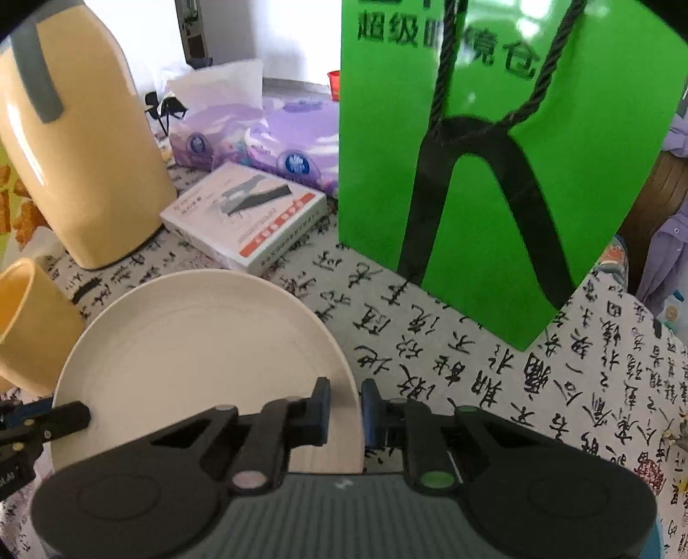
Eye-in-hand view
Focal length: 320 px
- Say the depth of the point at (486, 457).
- approximately 6.1 cm
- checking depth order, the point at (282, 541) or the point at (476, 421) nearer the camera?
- the point at (282, 541)
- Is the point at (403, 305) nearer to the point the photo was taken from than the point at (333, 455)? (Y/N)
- N
